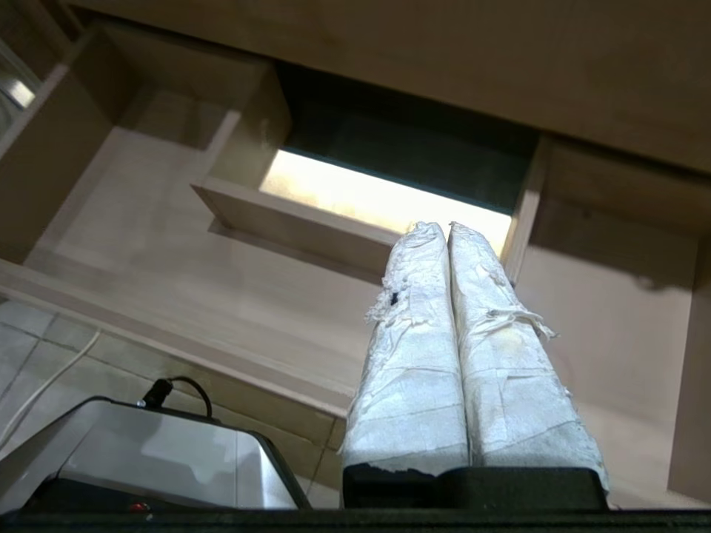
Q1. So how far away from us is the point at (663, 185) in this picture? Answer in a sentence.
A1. The image puts the point at (663, 185) at a depth of 0.570 m.

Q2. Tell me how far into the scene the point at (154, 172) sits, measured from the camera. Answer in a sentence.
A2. The scene depth at the point at (154, 172) is 0.776 m.

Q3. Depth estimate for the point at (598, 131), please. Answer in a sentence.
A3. The point at (598, 131) appears at a camera distance of 0.515 m.

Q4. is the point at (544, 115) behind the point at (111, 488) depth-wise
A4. Nope.

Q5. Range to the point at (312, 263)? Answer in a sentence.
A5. The estimated depth of the point at (312, 263) from the camera is 0.693 m.

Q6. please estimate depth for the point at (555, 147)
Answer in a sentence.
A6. Seen from the camera, the point at (555, 147) lies at a depth of 0.588 m.

